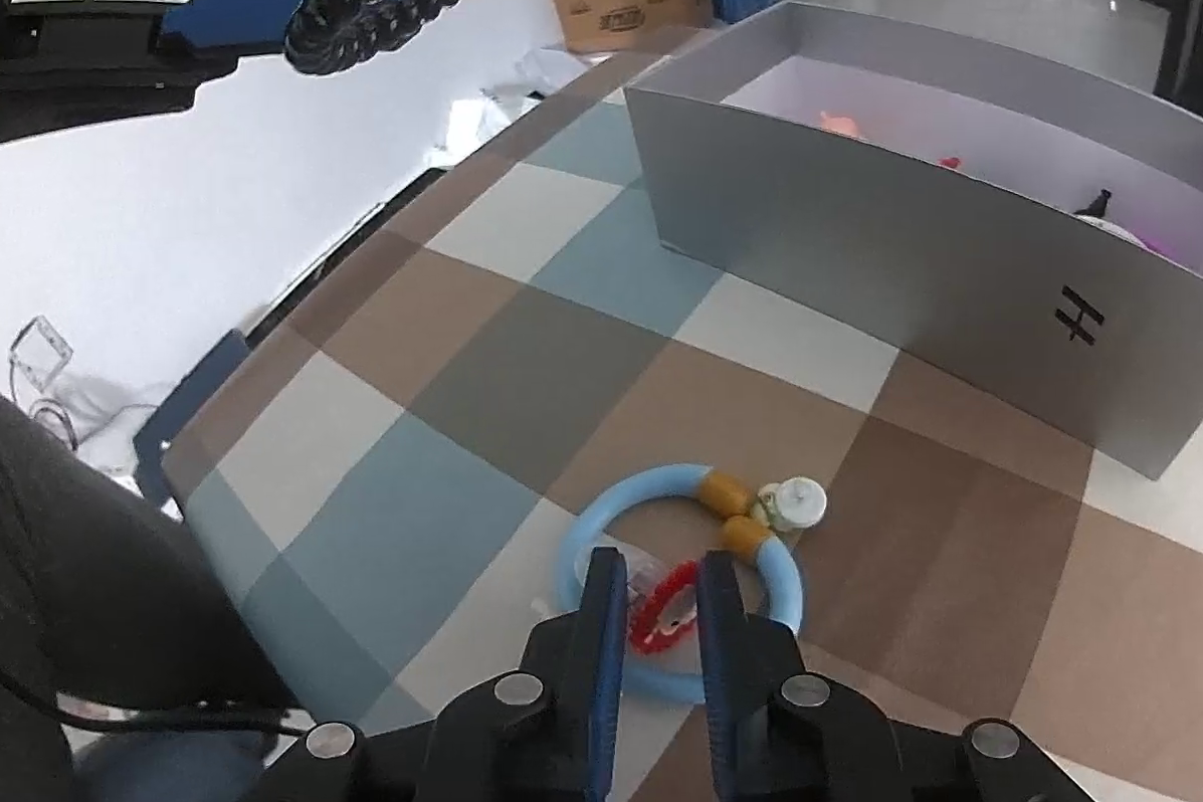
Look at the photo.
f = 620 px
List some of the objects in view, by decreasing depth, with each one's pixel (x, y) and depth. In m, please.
light blue ring: [776, 565], 0.132 m
red bracelet: [645, 635], 0.130 m

